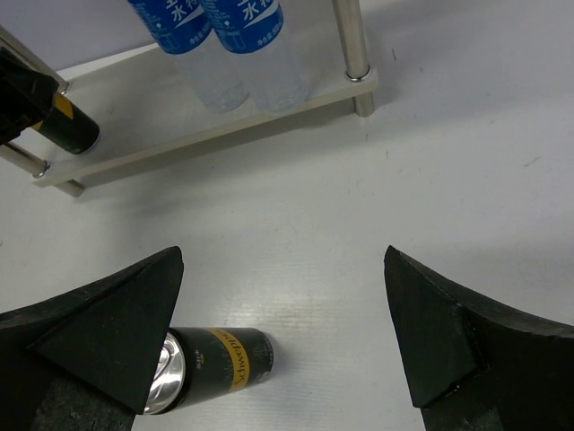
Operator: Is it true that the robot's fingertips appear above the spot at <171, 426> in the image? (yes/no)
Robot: Yes.
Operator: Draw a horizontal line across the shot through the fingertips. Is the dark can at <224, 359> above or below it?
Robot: The dark can at <224, 359> appears below the fingertips in the shot.
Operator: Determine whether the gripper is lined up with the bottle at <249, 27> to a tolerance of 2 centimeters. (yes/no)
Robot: no
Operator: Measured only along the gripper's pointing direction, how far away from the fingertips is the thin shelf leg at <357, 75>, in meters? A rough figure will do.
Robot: 0.29 meters forward.
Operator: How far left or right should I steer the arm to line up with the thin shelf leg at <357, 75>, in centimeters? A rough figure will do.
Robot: It's 7 centimeters to the right.
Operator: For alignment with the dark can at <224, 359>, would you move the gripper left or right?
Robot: Left, I think.
